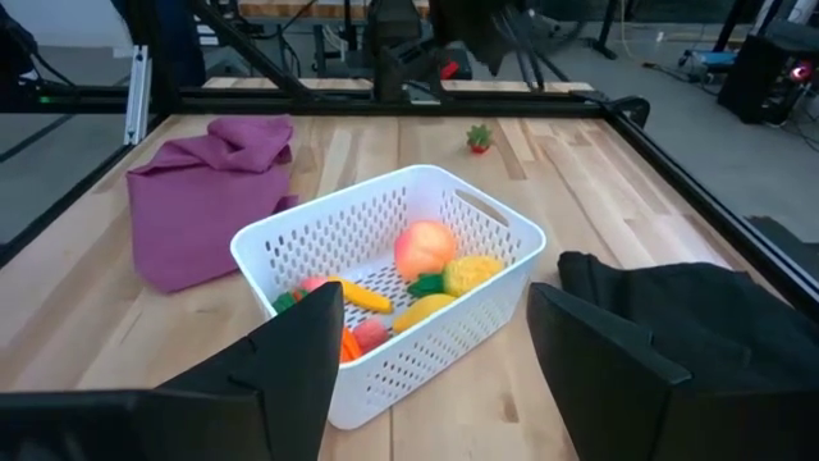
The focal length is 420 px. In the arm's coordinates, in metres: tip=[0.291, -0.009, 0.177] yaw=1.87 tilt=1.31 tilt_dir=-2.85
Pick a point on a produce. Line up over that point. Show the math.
Produce: at (429, 247)
Going straight down, the gripper lands: below the picture
Gap right in the picture ≈ 0.009 m
Gap up in the picture ≈ 0.202 m
Picture right, in the arm's axes = (cos(yaw), sin(yaw)) = (cos(1.87), sin(1.87)) = (-0.295, 0.956)
Picture up, in the arm's axes = (-sin(yaw), cos(yaw)) = (-0.956, -0.295)
Move = gap right · picture right + gap up · picture up = 0.009 · (-0.295, 0.956) + 0.202 · (-0.956, -0.295) = (-0.196, -0.051) m
New position = tip + move = (0.291, -0.009) + (-0.196, -0.051) = (0.095, -0.060) m
Distance to move = √((-0.196)² + (-0.051)²) = 0.203 m
Already lined up (within 0.02 m)? 0.203 ≥ 0.02, so no
